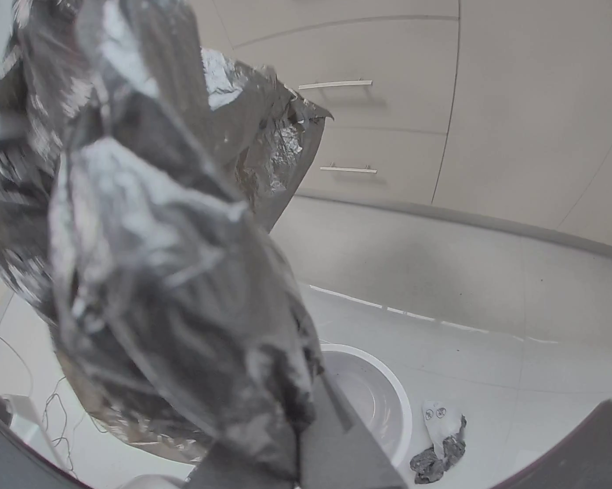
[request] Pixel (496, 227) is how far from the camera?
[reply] I'd estimate 59.9cm.
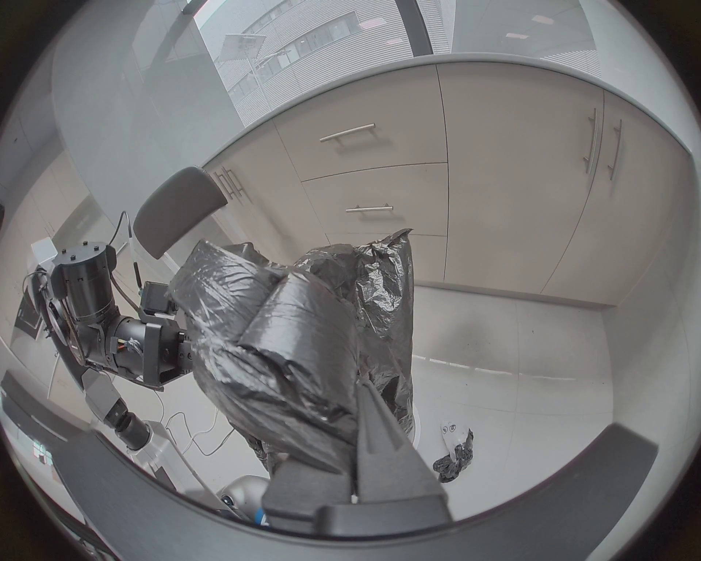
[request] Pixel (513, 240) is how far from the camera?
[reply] I'd estimate 41.7cm.
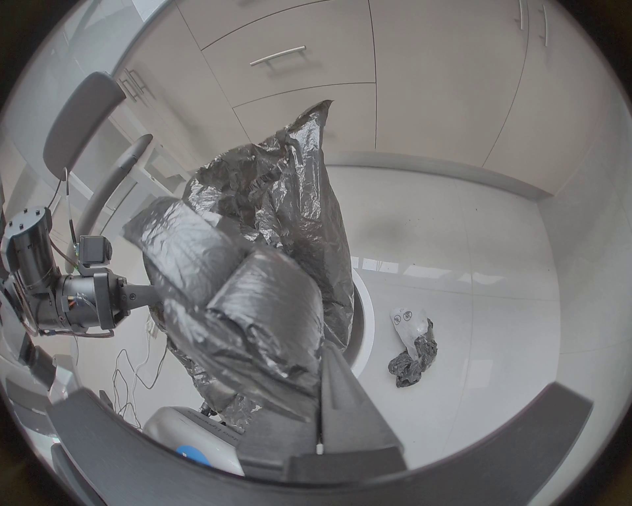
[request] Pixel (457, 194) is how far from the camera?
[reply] I'd estimate 49.2cm.
